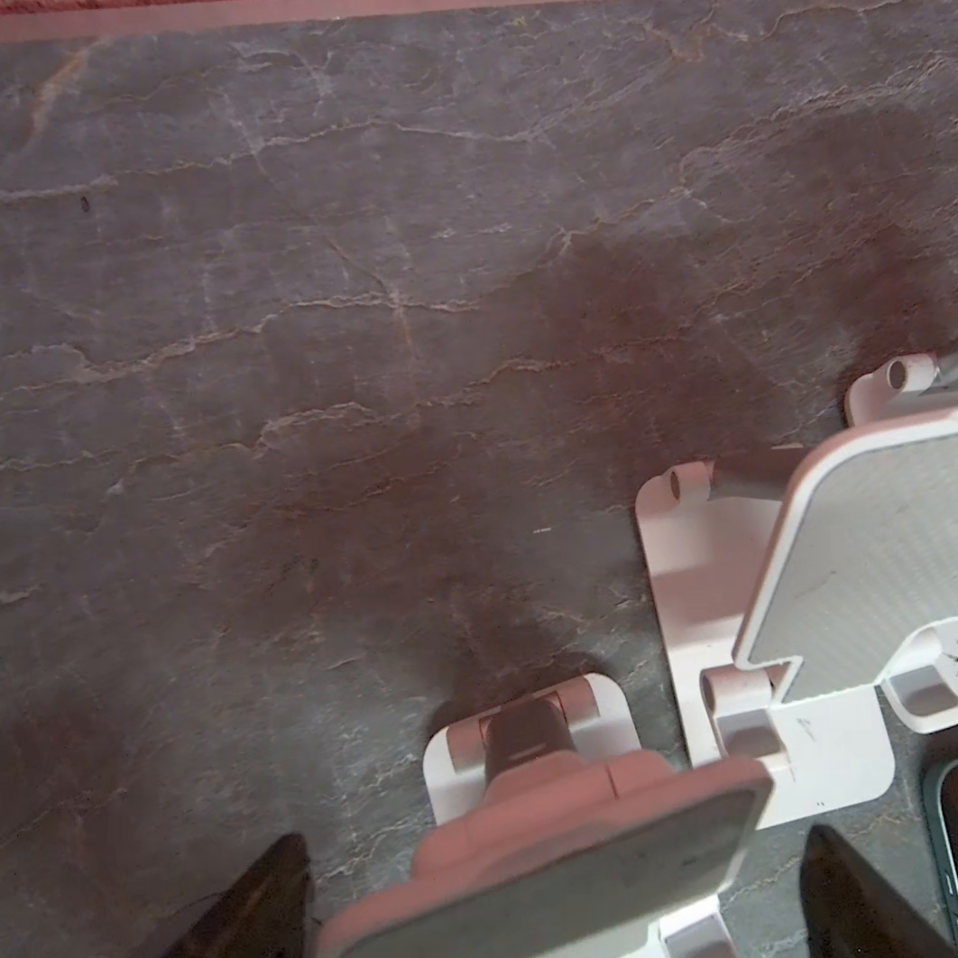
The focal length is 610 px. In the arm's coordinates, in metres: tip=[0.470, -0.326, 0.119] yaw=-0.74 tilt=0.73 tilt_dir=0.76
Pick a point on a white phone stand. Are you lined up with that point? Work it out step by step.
White phone stand: at (595, 815)
Where the gripper would land, going straight down: (551, 869)
Error right in the image ≈ 0.005 m
Error up in the image ≈ 0.010 m
Image right, in the arm's axes = (cos(yaw), sin(yaw)) = (cos(-0.74), sin(-0.74)) = (0.738, -0.674)
Image up, in the arm's axes = (-sin(yaw), cos(yaw)) = (0.674, 0.738)
Move = error right × image right + error up × image up = 0.005 × (0.738, -0.674) + 0.010 × (0.674, 0.738) = (0.010, 0.004) m
Goal = tip + move = (0.470, -0.326) + (0.010, 0.004) = (0.480, -0.322) m
Length of the move = √(0.010² + 0.004²) = 0.011 m
Lined up (within 0.02 m)? 0.011 < 0.02, so yes
